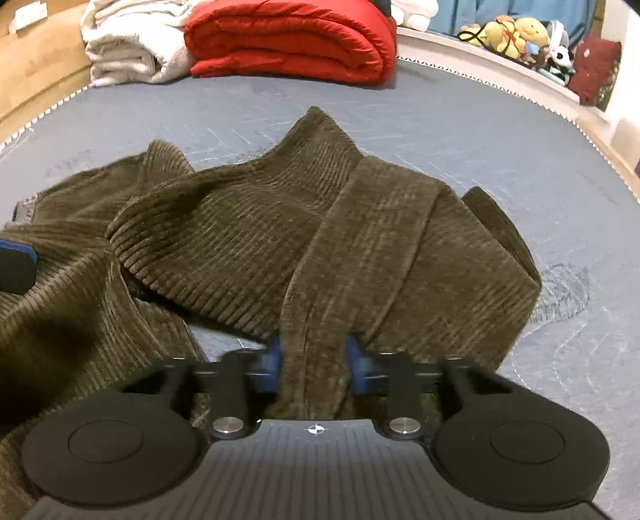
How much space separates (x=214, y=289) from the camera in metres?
0.211

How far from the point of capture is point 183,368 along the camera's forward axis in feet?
0.266

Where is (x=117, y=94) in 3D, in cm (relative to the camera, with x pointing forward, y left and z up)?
(72.3, 69.7, 60.7)

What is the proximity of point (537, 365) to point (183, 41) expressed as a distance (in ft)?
3.637

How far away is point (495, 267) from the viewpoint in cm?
21.7

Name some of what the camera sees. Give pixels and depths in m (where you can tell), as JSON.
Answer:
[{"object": "folded red quilt", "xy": [291, 40], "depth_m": 0.610}, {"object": "pants", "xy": [239, 239]}]

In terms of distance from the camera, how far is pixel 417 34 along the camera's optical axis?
0.891 m

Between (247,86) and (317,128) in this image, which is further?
(247,86)

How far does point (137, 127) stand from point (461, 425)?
69.6 centimetres

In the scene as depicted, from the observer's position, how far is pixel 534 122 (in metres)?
0.684

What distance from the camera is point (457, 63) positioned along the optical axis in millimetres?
925

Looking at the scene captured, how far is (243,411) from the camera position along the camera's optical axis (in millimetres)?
62

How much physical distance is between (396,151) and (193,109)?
1.461 feet

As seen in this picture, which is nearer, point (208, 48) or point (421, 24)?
point (208, 48)

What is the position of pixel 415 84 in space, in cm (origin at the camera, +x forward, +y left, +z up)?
(74.5, -29.4, 56.2)

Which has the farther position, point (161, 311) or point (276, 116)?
point (276, 116)

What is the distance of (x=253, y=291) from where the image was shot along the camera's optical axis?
0.213 meters

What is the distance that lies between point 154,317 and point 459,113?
29.31 inches
